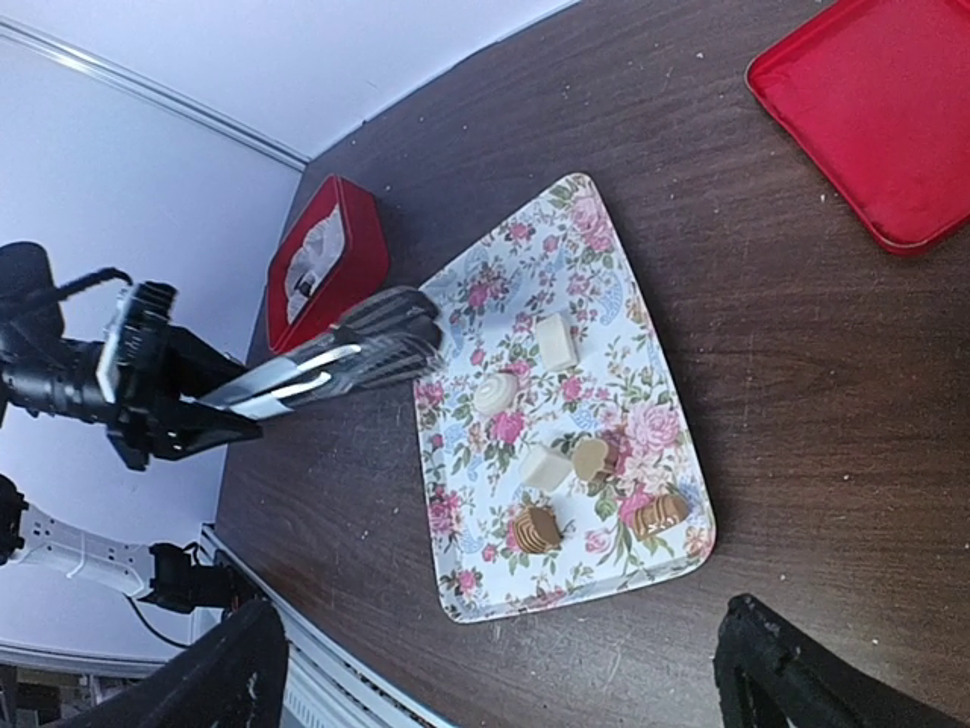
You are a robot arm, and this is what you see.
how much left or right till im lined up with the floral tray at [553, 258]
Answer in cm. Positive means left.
-4.4
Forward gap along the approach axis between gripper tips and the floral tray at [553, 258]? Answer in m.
0.322
